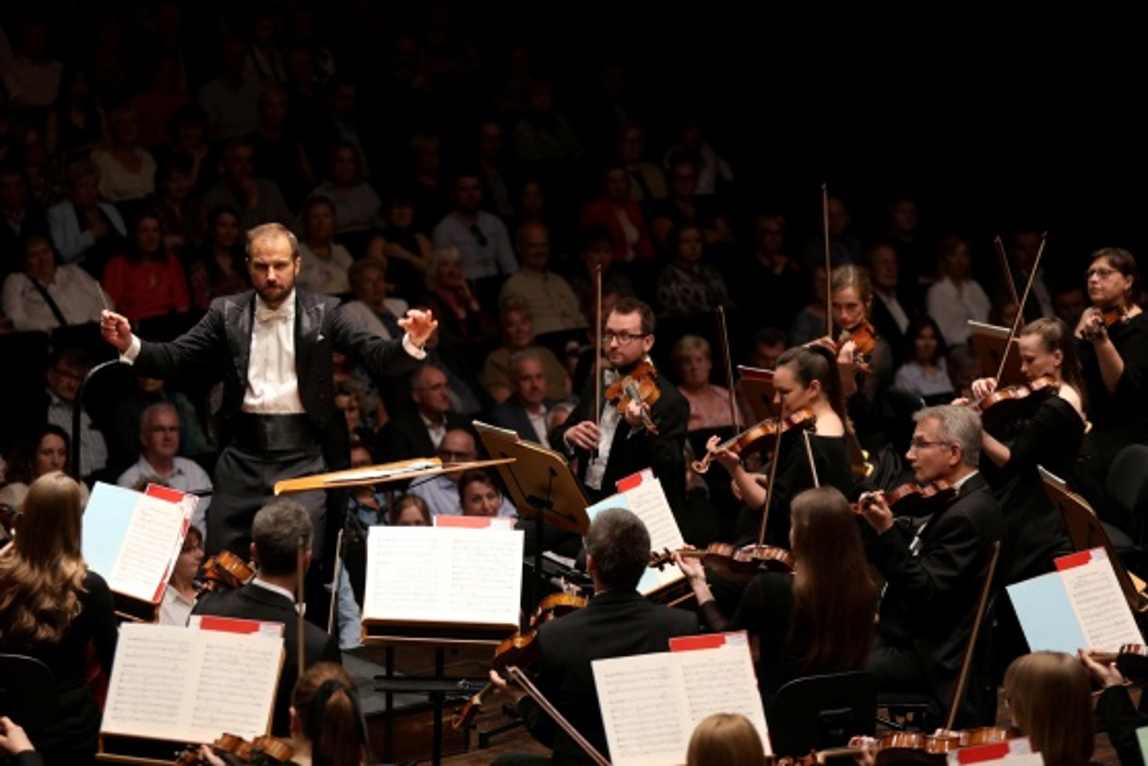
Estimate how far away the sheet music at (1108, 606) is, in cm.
985.8
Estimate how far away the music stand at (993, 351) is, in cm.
1427.1
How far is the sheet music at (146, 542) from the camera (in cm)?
1059.1
